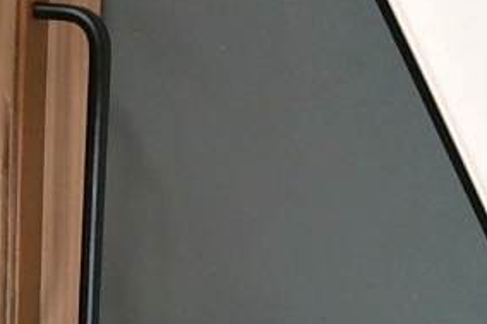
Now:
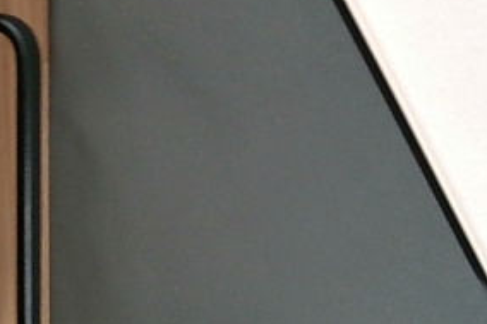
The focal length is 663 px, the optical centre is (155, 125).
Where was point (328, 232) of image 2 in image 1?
[360, 220]
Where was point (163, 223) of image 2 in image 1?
[203, 207]
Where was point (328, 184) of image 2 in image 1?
[362, 175]
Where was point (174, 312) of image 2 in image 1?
[209, 291]
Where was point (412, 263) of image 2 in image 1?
[439, 252]
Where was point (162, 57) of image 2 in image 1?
[208, 48]
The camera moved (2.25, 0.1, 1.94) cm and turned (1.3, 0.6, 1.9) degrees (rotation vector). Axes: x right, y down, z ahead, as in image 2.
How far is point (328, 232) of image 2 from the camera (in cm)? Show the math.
Same point in image 1: (360, 220)
Lens distortion: small
Corrected for the turn = (360, 220) rotated by (-1.3, -0.6, -1.9) degrees = (356, 228)
Disparity in x = 356 - 328 = 28 px
Pixels from centre = 356 - 155 = 201 px
Depth = (focal length * move right - pixels from centre * move ahead) / disparity = (663 * 2.25 - 201 * 1.94) / 28 = (1491.75 - 389.94) / 28 = 1101.81 / 28 = 39.4 cm
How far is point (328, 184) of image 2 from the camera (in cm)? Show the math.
Same point in image 1: (362, 175)
Lens distortion: small
Corrected for the turn = (362, 175) rotated by (-1.3, -0.6, -1.9) degrees = (357, 183)
Disparity in x = 357 - 328 = 29 px
Pixels from centre = 357 - 155 = 202 px
Depth = (focal length * move right - pixels from centre * move ahead) / disparity = (663 * 2.25 - 202 * 1.94) / 29 = (1491.75 - 391.88) / 29 = 1099.87 / 29 = 37.9 cm
